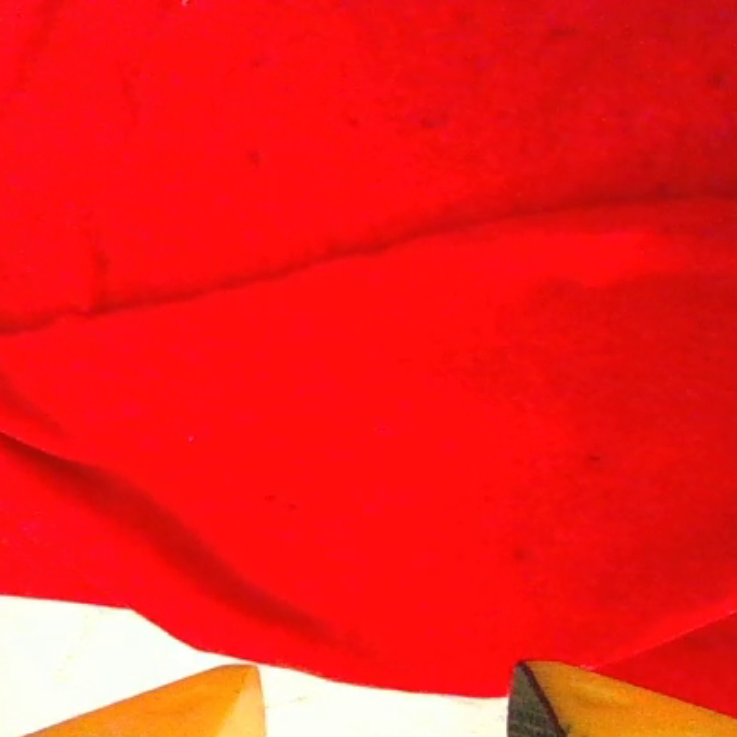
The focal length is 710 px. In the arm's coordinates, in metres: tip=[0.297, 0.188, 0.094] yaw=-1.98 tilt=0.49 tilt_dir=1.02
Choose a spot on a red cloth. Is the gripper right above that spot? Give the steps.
Red cloth: pixel (209, 330)
Going straight down, the gripper lands at: (546, 471)
Gap right in the picture ≈ -0.087 m
Gap up in the picture ≈ 0.023 m
Picture right, in the arm's axes = (cos(yaw), sin(yaw)) = (cos(-1.98), sin(-1.98)) = (-0.398, -0.917)
Picture up, in the arm's axes = (-sin(yaw), cos(yaw)) = (0.917, -0.398)
Move = gap right × picture right + gap up × picture up = -0.087 × (-0.398, -0.917) + 0.023 × (0.917, -0.398) = (0.056, 0.071) m
Target = tip + move = (0.297, 0.188) + (0.056, 0.071) = (0.353, 0.259) m
Length of the move = √(0.056² + 0.071²) = 0.090 m
Lined up (within 0.02 m)? 0.090 ≥ 0.02, so no
